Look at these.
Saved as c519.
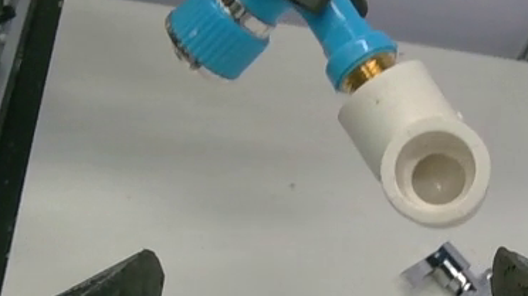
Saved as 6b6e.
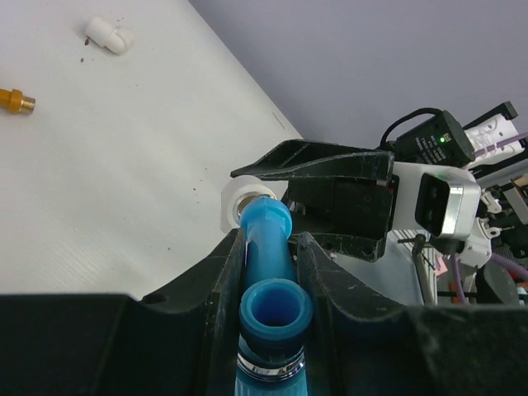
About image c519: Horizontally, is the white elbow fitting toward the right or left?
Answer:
Right.
